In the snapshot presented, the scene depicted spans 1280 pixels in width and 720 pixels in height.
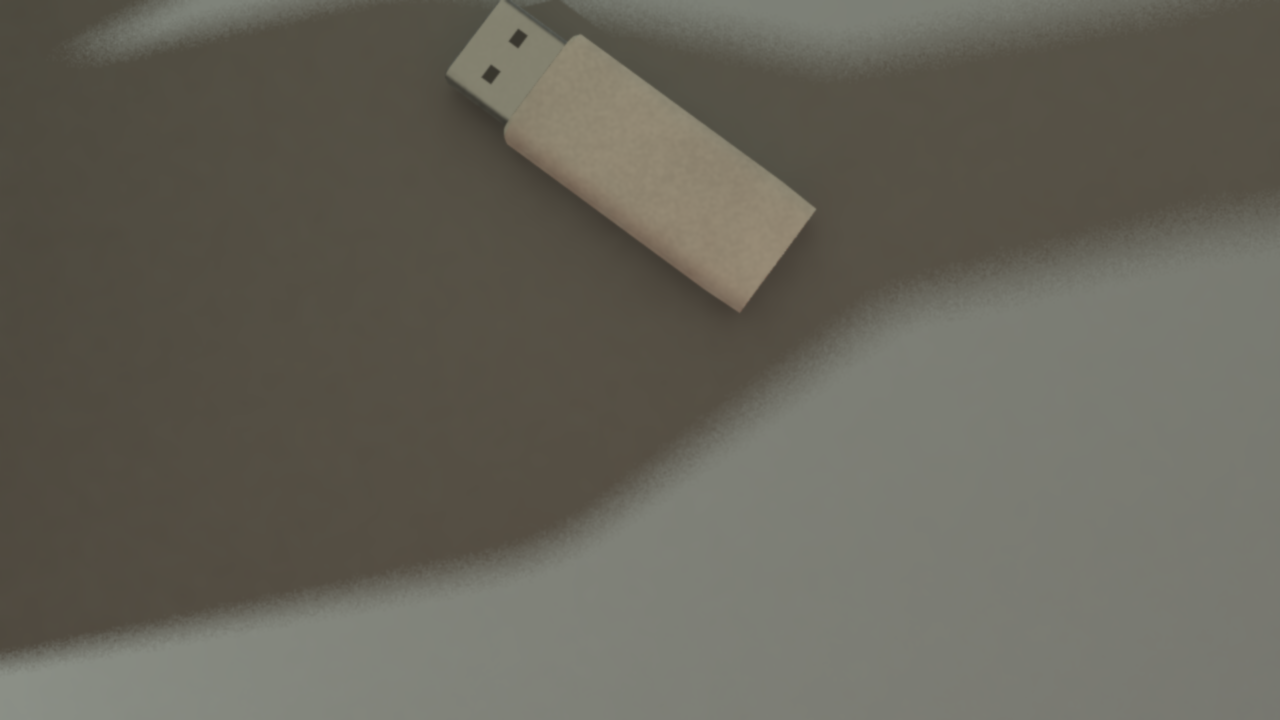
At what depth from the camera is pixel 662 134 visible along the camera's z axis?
0.753 feet

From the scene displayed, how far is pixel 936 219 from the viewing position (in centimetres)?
23.8

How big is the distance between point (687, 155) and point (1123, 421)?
0.239 ft

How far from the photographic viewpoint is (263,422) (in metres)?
0.236

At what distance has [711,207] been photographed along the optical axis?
0.229 meters

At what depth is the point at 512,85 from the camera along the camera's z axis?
0.759 feet

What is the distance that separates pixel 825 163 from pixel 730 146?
0.055 ft

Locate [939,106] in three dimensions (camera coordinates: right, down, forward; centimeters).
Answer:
(4.3, -3.6, 23.9)

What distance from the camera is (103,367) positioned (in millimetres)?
237

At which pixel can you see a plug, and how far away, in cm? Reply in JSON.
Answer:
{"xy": [630, 152], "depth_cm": 22.9}

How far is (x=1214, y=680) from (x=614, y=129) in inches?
4.50

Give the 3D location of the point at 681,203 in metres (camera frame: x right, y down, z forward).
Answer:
(0.006, -0.022, 0.229)

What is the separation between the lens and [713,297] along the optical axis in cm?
23.8

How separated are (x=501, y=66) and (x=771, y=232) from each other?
4.4 centimetres

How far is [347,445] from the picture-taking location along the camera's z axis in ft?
0.775
